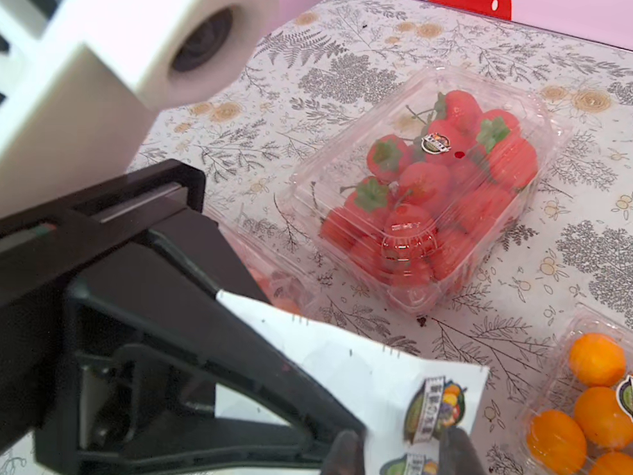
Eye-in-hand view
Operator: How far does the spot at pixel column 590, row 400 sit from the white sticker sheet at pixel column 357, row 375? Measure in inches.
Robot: roughly 7.8 in
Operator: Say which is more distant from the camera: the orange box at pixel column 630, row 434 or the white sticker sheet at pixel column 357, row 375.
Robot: the orange box
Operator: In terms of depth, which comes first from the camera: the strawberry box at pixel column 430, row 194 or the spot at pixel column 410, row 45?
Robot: the strawberry box at pixel column 430, row 194
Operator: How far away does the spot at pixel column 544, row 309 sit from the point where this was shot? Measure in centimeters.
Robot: roughly 30.3 cm
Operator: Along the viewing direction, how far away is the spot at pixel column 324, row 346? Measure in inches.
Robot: roughly 4.5 in
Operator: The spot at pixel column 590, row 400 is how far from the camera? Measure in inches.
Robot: roughly 9.1 in
